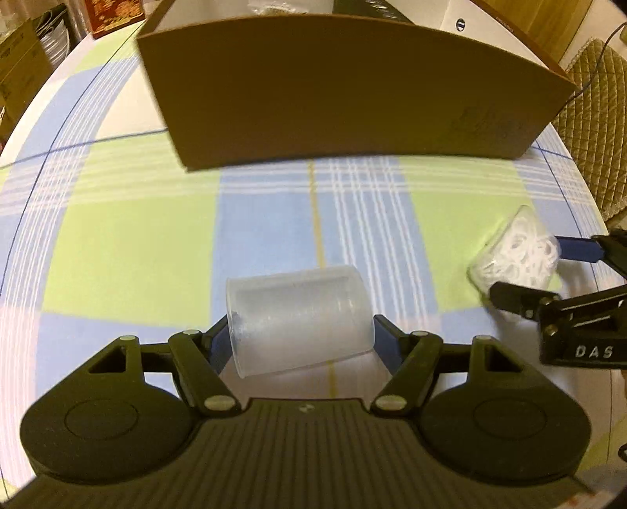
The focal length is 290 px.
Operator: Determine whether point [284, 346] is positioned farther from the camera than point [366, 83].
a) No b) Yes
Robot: a
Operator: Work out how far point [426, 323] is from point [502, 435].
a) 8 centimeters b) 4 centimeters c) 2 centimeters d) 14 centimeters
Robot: d
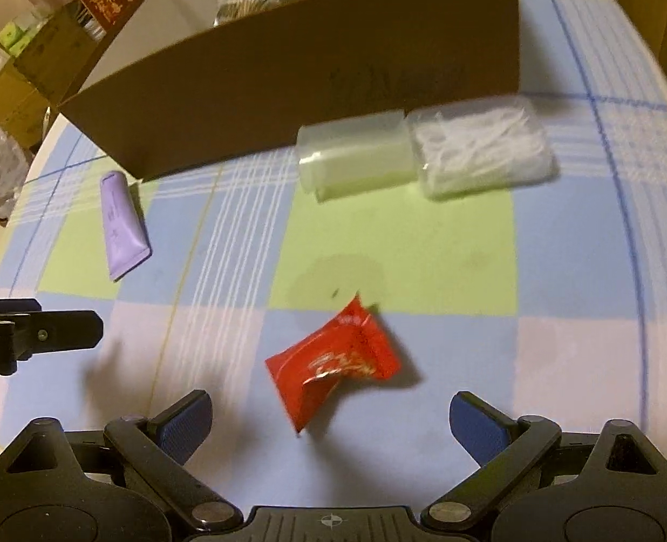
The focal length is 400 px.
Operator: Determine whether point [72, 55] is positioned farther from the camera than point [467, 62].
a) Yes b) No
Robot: a
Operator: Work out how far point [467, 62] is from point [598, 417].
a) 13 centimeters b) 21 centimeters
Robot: b
